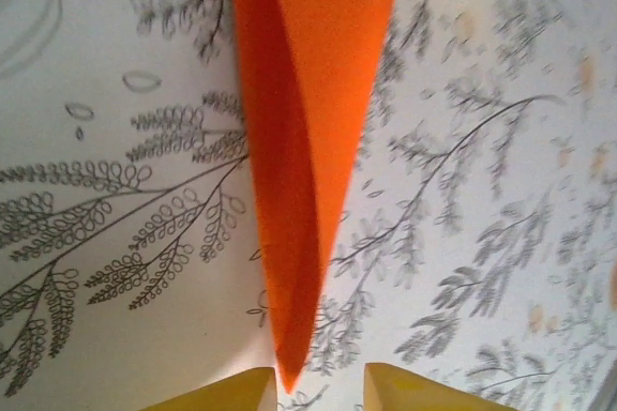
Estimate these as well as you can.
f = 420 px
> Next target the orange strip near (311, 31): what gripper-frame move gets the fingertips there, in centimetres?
Left: 0.2 cm, up: 7.2 cm and forward: 4.3 cm
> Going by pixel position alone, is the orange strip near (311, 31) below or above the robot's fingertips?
Above
